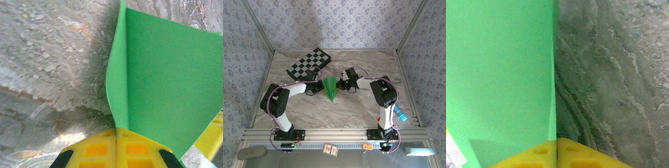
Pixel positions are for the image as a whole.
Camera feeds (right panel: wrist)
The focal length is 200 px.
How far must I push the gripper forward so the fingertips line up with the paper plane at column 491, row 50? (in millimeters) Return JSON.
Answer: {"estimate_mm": 19}
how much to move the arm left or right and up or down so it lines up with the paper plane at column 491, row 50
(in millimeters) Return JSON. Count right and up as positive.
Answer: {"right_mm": -30, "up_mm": 41}
